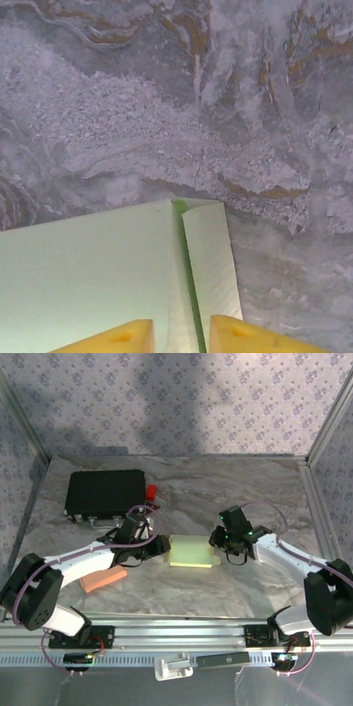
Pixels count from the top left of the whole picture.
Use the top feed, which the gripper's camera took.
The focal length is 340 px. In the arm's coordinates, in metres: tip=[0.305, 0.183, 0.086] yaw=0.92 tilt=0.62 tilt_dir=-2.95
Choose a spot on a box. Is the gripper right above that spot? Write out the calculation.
Box: at (66, 284)
Going straight down, the gripper lands at: (252, 276)
Offset right in the picture ≈ -0.064 m
Offset up in the picture ≈ 0.002 m
Picture right, in the arm's axes = (cos(yaw), sin(yaw)) = (cos(0.92), sin(0.92)) = (0.606, 0.796)
Picture up, in the arm's axes = (-sin(yaw), cos(yaw)) = (-0.796, 0.606)
Move = offset right · picture right + offset up · picture up = -0.064 · (0.606, 0.796) + 0.002 · (-0.796, 0.606) = (-0.040, -0.050) m
New position = tip + move = (0.305, 0.183) + (-0.040, -0.050) = (0.265, 0.133) m
Length of the move = √((-0.040)² + (-0.050)²) = 0.064 m
Lined up (within 0.02 m)? 0.064 ≥ 0.02, so no
